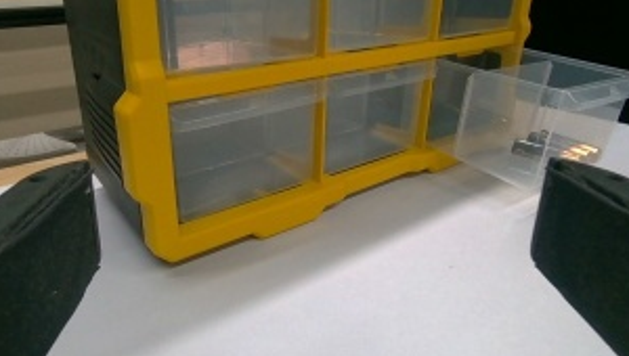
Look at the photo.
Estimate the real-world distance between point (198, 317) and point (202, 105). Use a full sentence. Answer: The real-world distance between point (198, 317) and point (202, 105) is approximately 118 millimeters.
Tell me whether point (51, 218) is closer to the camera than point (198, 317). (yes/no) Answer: yes
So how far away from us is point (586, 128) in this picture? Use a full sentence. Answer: The distance between the camera and point (586, 128) comes out to 368 millimeters.
